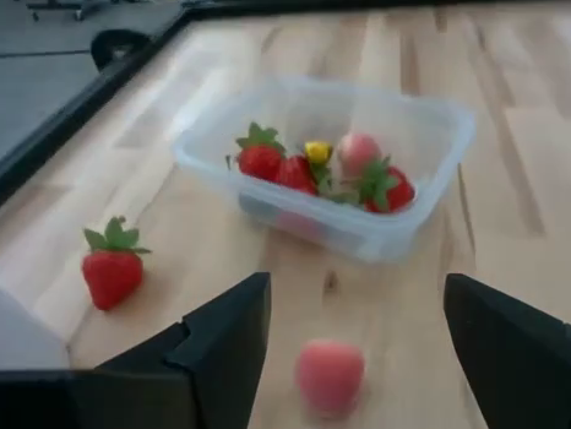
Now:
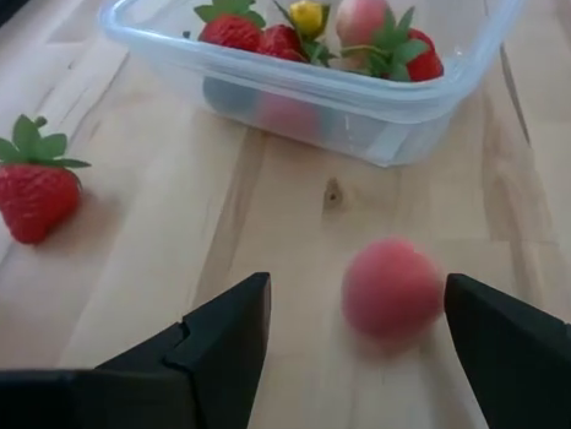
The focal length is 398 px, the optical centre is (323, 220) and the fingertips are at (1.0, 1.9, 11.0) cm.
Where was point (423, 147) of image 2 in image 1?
[397, 251]
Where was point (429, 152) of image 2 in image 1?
[401, 255]
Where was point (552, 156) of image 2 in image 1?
[490, 260]
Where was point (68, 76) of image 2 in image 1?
[132, 176]
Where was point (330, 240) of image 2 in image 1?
[327, 317]
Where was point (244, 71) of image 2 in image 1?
[268, 196]
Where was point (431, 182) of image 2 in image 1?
[403, 276]
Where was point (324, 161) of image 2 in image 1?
[325, 256]
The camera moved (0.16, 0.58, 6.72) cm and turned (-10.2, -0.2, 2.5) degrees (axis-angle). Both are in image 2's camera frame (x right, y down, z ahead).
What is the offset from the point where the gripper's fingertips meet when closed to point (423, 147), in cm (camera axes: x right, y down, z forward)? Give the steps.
In image 1: (397, 251)
Lens distortion: small
Without the rotation = (397, 251) rotated by (10.2, 0.2, -2.5) degrees = (398, 177)
Disparity in y = 177 − 147 = 30 px
Pixels from centre = 177 − 220 = -43 px
Depth = (focal length × move down − pixels from centre × move ahead) / disparity = (398 × 0.58 − (-43) × 6.72) / 30 = (230.84 − (-288.96)) / 30 = 519.8 / 30 = 17.3 cm
Right of the camera = (x − centre x) × depth / focal length = (423 − 323) × 17.3 / 398 = 4.3 cm
Down from the camera = (y − centre y) × depth / focal length = (147 − 220) × 17.3 / 398 = -3.2 cm
Offset = (right, down, depth) − fingertips = (4.3, -3.2, 17.3) − (1.0, 1.9, 11.0) = (3.3, -5.1, 6.3) cm
Between the fingers? no
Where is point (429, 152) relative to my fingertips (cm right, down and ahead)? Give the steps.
In image 1: (401, 255)
Lens distortion: small
Without the rotation = (401, 255) rotated by (10.2, 0.2, -2.5) degrees = (402, 180)
Disparity in y = 180 − 152 = 28 px
Pixels from centre = 180 − 220 = -40 px
Depth = (focal length × move down − pixels from centre × move ahead) / disparity = (398 × 0.58 − (-40) × 6.72) / 28 = (230.84 − (-268.8)) / 28 = 499.64 / 28 = 17.8 cm
Right of the camera = (x − centre x) × depth / focal length = (429 − 323) × 17.8 / 398 = 4.7 cm
Down from the camera = (y − centre y) × depth / focal length = (152 − 220) × 17.8 / 398 = -3.0 cm
Offset = (right, down, depth) − fingertips = (4.7, -3.0, 17.8) − (1.0, 1.9, 11.0) = (3.7, -4.9, 6.8) cm
Between the fingers? no
